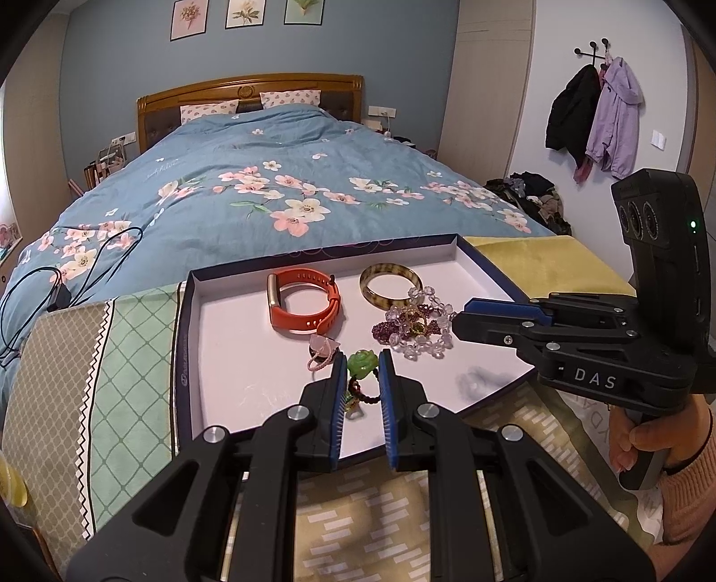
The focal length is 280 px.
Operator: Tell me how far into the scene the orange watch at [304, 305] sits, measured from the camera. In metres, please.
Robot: roughly 0.241 meters
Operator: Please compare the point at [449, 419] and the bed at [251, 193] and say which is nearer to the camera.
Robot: the point at [449, 419]
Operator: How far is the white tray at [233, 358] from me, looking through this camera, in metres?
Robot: roughly 0.189 meters
